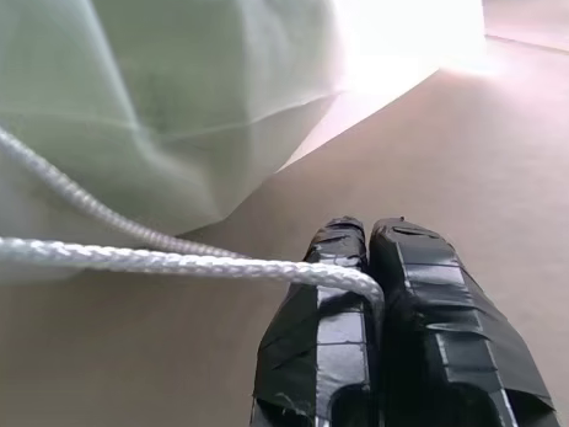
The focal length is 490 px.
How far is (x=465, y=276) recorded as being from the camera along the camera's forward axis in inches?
2.78

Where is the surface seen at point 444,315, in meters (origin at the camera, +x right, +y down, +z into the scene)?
(0.021, 0.013, 0.062)

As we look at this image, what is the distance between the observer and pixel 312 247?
0.085 meters

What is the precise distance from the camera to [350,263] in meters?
0.075

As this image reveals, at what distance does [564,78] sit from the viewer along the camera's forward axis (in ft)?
0.778

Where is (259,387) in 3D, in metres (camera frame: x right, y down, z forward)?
(-0.003, 0.021, 0.060)

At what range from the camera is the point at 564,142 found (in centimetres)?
20.3

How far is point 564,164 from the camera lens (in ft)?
0.634

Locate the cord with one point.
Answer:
(111, 257)

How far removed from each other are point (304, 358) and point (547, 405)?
30 millimetres

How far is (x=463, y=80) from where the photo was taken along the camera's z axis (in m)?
0.251

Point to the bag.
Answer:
(138,58)

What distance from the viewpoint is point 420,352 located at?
2.35 inches
